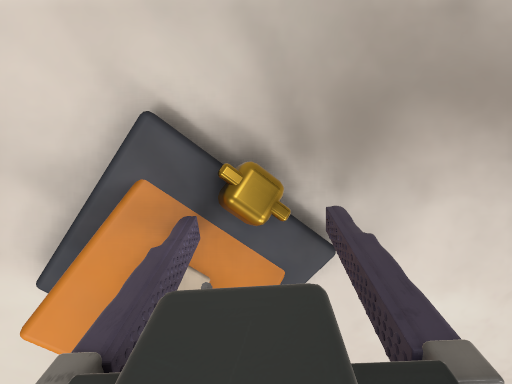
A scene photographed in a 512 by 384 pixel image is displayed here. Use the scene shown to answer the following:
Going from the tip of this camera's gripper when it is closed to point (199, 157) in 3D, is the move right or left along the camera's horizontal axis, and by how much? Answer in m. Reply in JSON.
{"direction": "left", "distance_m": 0.040}

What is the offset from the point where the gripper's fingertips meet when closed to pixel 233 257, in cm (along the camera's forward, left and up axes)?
(2.1, 2.0, -2.7)

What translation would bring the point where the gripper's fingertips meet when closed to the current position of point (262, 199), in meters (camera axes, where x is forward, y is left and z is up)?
(-0.004, -0.001, 0.015)

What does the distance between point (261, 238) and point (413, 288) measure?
0.114 m

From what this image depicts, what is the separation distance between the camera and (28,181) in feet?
0.622

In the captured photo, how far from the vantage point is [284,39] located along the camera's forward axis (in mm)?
161

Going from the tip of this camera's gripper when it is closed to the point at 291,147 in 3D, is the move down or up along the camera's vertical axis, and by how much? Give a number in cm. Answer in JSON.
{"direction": "up", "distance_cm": 5.2}

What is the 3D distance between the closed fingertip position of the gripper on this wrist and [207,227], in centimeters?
4.1

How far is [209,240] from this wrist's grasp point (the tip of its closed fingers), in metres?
0.042

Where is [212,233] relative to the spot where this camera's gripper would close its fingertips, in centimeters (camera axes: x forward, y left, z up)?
(1.7, 3.4, -0.9)

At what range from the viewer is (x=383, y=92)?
17.5cm

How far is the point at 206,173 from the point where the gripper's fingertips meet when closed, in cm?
4.8

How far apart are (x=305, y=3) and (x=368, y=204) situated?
144 mm

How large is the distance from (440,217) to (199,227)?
19.1 cm

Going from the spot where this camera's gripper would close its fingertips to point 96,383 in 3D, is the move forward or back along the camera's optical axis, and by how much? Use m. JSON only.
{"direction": "back", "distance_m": 0.111}

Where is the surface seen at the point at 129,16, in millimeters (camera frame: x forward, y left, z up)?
(154, 74, 103)

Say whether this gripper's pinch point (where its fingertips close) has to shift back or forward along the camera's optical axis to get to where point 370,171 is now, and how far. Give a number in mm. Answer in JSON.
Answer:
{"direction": "forward", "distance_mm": 28}

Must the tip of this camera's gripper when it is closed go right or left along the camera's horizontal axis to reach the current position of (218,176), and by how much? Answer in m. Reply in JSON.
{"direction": "left", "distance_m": 0.028}

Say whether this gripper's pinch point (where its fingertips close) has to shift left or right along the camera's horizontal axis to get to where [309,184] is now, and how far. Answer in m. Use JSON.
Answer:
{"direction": "right", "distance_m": 0.037}

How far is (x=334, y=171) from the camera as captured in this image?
0.638ft
